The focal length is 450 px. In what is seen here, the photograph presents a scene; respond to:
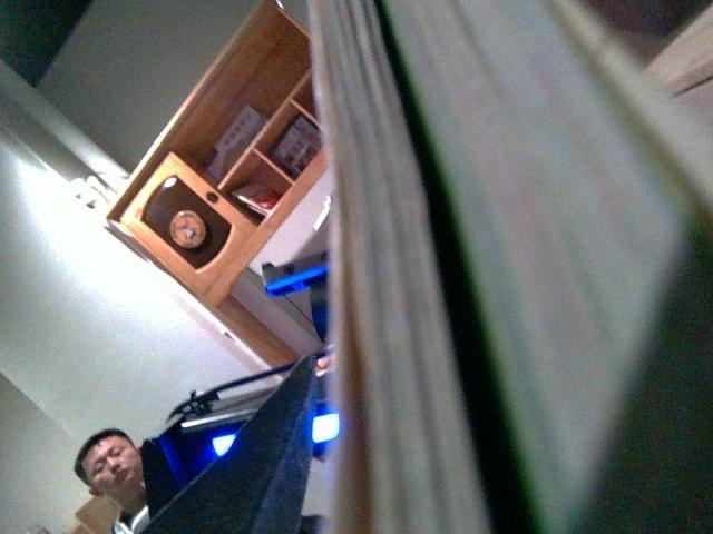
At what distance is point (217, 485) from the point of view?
0.065 m

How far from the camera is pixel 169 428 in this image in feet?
1.151

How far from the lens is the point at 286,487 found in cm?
7.7

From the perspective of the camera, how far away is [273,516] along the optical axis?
0.233 ft

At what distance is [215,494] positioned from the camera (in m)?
0.060

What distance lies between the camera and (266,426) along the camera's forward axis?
0.076 m
